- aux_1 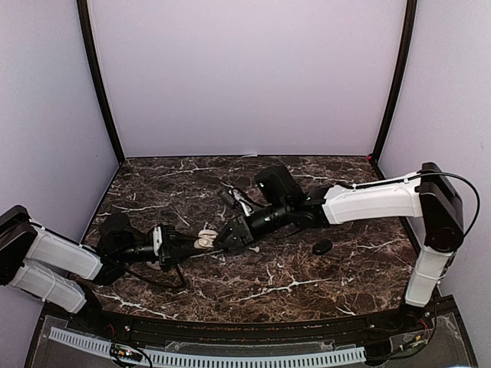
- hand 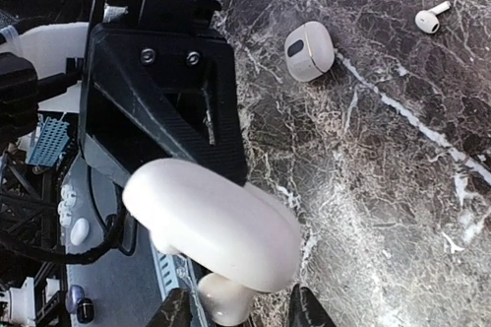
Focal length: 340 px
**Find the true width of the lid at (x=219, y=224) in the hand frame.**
0.023 m

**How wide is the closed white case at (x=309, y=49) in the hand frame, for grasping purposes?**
0.043 m

